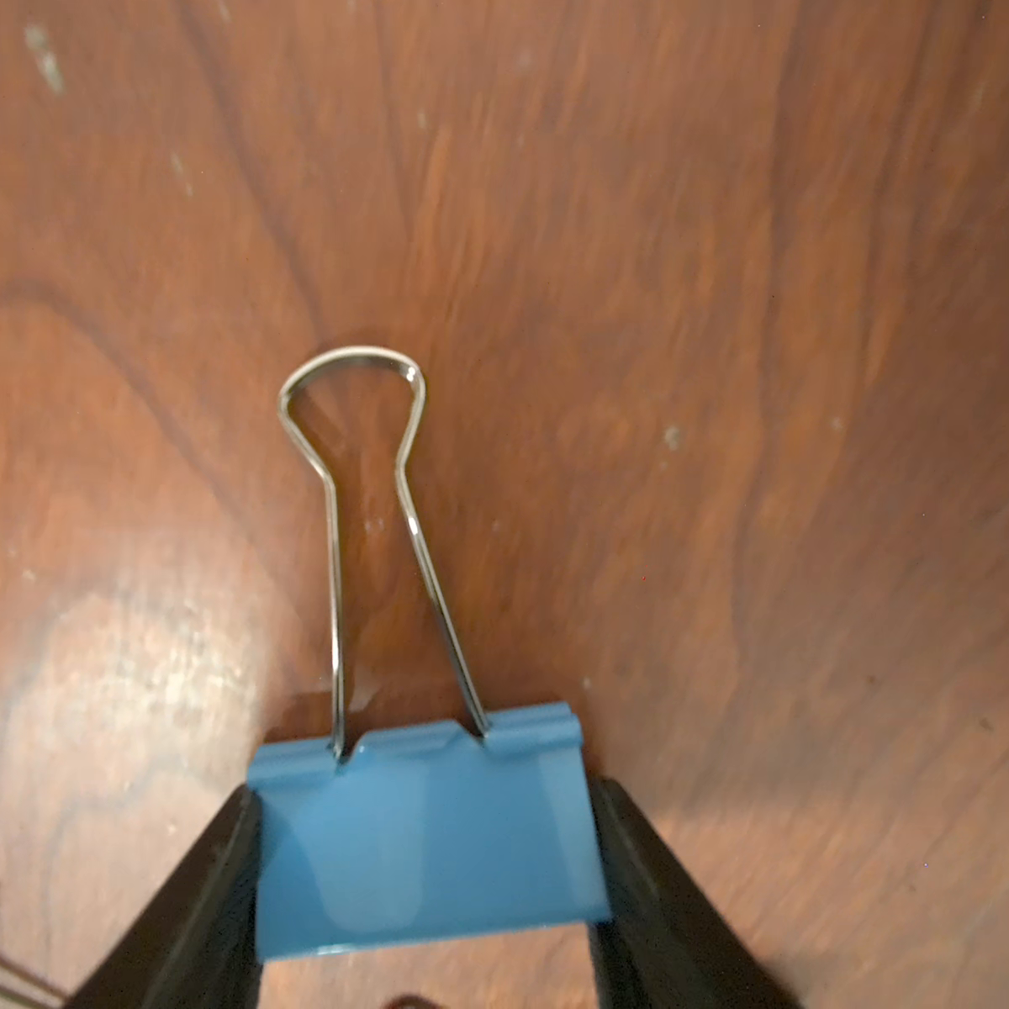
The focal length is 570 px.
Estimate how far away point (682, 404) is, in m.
0.076
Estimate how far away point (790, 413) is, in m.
0.077
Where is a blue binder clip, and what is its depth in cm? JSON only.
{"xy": [432, 835], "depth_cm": 7.9}
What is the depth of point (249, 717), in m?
0.089
